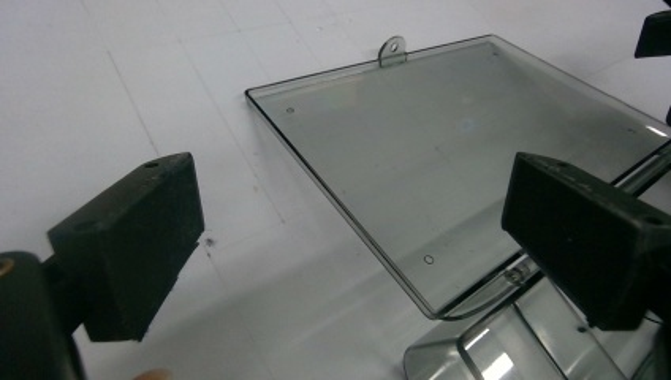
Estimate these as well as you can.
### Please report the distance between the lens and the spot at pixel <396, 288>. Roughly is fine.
5 inches.

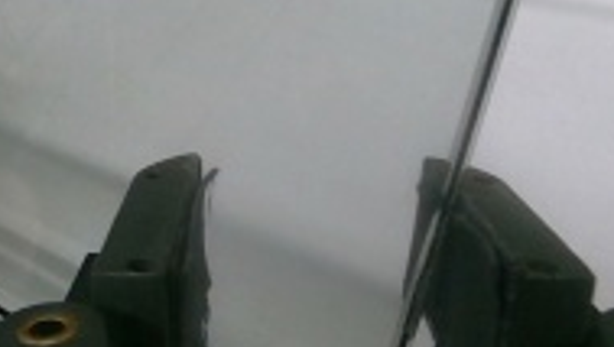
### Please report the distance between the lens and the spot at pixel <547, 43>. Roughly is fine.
8 inches.

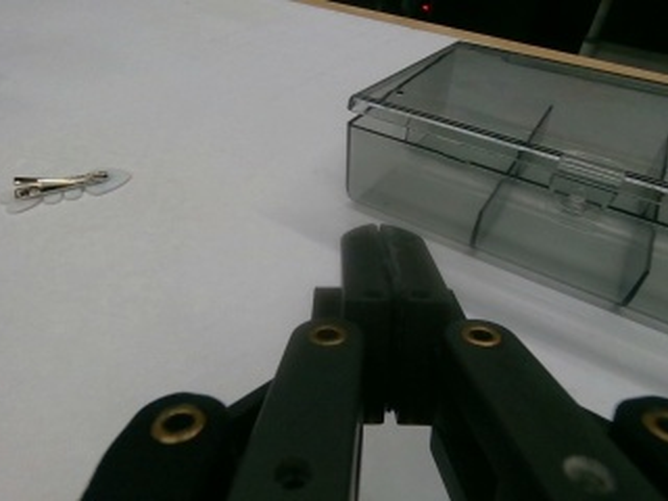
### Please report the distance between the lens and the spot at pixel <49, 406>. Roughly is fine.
5 inches.

